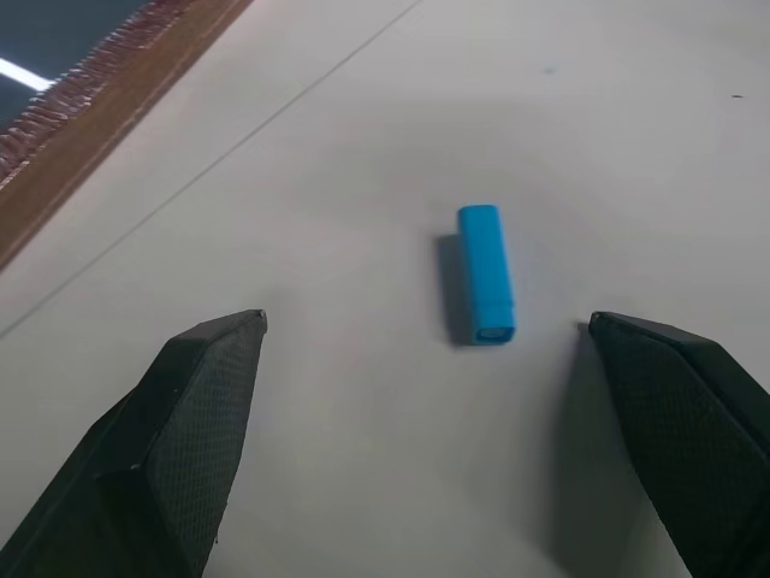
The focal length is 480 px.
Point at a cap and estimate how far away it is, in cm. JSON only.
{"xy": [485, 272], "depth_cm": 10.0}
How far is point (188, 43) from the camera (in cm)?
16.7
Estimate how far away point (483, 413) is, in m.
0.094
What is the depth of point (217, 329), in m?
0.082
